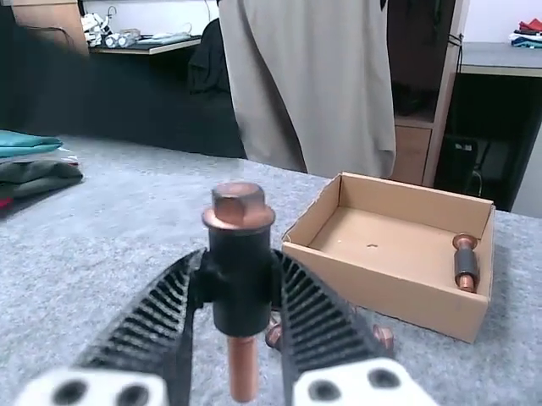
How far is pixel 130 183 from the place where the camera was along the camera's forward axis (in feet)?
1.69

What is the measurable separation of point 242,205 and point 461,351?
23.1 centimetres

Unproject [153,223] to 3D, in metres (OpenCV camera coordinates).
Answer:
(-0.123, 0.029, 0.420)

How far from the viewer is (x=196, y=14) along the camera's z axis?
1.72 m

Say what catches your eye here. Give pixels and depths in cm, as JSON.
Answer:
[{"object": "cardboard box", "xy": [373, 284], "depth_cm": 28.4}, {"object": "grey table", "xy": [110, 253], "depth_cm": 37.8}, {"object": "copper bolt", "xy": [237, 210], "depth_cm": 11.1}, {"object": "black sleeve", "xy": [240, 304], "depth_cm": 12.1}]

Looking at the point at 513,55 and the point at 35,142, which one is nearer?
the point at 35,142

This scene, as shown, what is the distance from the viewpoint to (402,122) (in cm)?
111.5

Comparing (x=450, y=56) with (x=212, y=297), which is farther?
(x=450, y=56)

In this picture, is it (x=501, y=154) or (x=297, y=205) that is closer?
(x=297, y=205)

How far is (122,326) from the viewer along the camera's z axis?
91mm

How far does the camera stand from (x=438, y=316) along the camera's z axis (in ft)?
0.89

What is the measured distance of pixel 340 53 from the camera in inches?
29.61

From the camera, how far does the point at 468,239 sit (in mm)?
347

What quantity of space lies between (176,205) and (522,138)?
1405 mm

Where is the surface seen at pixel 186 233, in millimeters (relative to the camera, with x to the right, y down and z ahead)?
(-83, 39, 400)

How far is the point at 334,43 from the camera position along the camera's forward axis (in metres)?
0.75

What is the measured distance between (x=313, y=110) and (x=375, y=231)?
0.49 metres

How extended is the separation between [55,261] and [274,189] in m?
0.25
